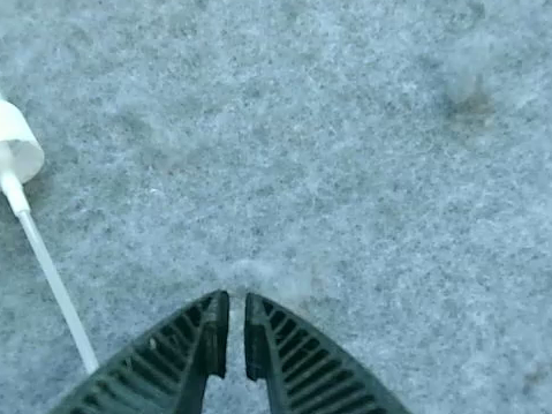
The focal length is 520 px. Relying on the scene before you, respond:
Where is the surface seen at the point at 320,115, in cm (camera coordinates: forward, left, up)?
(16.2, -1.4, 2.8)

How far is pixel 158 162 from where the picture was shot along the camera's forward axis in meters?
0.158

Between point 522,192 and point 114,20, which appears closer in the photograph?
point 522,192

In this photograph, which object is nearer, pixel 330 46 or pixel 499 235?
pixel 499 235

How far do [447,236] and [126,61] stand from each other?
0.377 feet

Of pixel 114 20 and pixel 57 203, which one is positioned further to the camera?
pixel 114 20

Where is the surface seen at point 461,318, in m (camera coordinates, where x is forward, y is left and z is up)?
(0.141, -0.050, -0.030)

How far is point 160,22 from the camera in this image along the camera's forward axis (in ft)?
0.575

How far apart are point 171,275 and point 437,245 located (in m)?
0.076

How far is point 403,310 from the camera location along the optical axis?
14.2 cm

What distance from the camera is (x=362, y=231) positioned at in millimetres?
149

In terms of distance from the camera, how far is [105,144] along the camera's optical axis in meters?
0.160

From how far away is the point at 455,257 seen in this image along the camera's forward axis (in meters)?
0.146

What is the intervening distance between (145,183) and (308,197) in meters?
0.049

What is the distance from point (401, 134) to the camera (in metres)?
0.159

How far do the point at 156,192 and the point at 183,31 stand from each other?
58 mm

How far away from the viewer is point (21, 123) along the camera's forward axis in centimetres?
14.9

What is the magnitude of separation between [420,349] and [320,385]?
0.054 m

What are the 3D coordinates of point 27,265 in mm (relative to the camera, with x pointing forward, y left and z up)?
(148, 71, -17)

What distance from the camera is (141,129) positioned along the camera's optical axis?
162 millimetres
